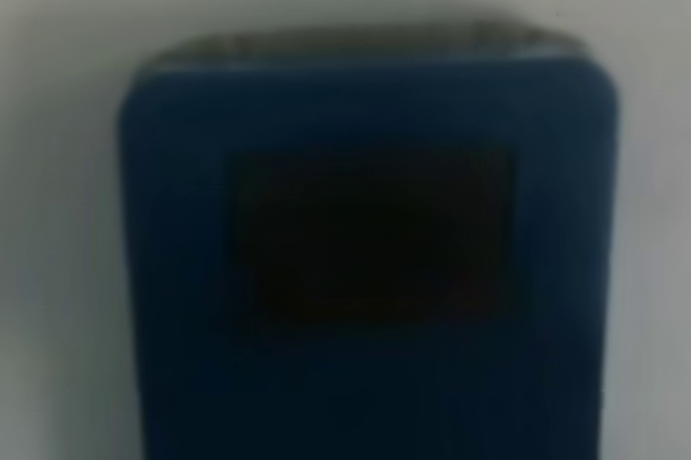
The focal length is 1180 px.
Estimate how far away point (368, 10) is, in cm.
14.1
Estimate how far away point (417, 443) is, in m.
0.123
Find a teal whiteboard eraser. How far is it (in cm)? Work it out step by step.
Position in the image: (365, 459)
Endpoints: (141, 423), (599, 423)
Apparent size = 599 - 141 = 458 px
True size ≈ 4.7 cm
Distance = focal length * true size / apparent size = 1180 * 4.7 / 458 = 12.1 cm
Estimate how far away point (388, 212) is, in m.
0.117
